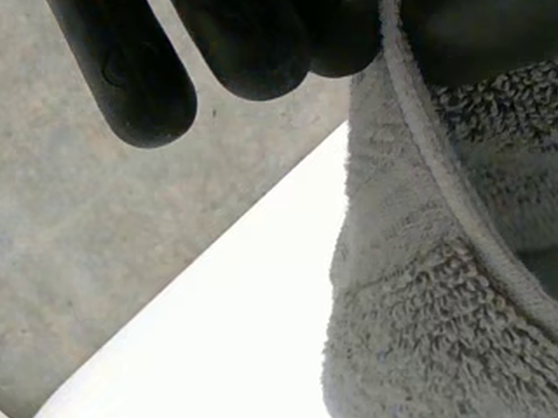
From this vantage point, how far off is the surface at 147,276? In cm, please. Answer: 74.2 centimetres.
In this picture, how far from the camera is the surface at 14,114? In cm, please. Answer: 68.6 centimetres.
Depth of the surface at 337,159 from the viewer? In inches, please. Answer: 25.6 inches.
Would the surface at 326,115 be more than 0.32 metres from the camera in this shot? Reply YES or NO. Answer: YES.
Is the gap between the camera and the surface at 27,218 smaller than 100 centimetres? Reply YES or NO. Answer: YES.
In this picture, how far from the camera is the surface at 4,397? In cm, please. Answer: 74.4 centimetres.
